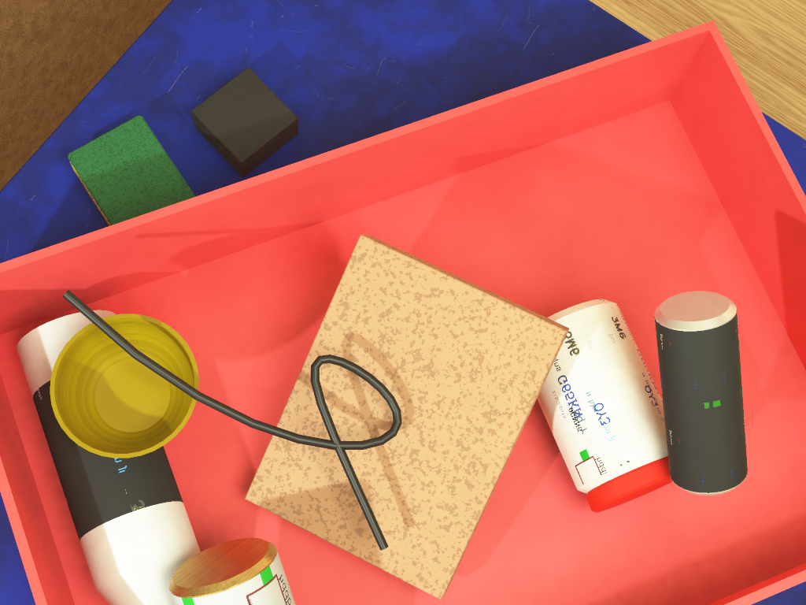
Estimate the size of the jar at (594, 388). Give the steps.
Actual size ≈ 14.2 cm
Edges: (561, 311), (641, 494)
Size in the image = √((641 - 561)² + (494 - 311)²) = 200 px
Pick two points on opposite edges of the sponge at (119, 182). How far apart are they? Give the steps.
Actual size ≈ 6.8 cm
Edges: (92, 200), (166, 153)
Size in the image = √((166 - 92)² + (200 - 153)²) = 88 px
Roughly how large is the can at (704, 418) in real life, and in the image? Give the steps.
Actual size ≈ 14.0 cm
Edges: (693, 292), (712, 495)
Size in the image = √((712 - 693)² + (495 - 292)²) = 204 px
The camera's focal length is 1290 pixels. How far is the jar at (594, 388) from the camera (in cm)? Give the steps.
Distance from the camera = focal length · actual size / size in the image = 1290 · 14.2 / 200 = 91.6 cm
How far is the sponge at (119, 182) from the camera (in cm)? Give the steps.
Distance from the camera = focal length · actual size / size in the image = 1290 · 6.8 / 88 = 99.7 cm
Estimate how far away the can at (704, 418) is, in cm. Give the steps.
Distance from the camera = focal length · actual size / size in the image = 1290 · 14.0 / 204 = 88.5 cm
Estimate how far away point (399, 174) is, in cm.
100.7
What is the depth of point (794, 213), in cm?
95.4
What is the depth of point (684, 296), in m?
0.864
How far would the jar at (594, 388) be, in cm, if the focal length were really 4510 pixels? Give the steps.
Distance from the camera = focal length · actual size / size in the image = 4510 · 14.2 / 200 = 320.2 cm
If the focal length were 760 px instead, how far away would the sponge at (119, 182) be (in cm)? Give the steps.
Distance from the camera = focal length · actual size / size in the image = 760 · 6.8 / 88 = 58.7 cm
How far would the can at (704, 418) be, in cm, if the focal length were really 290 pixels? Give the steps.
Distance from the camera = focal length · actual size / size in the image = 290 · 14.0 / 204 = 19.9 cm
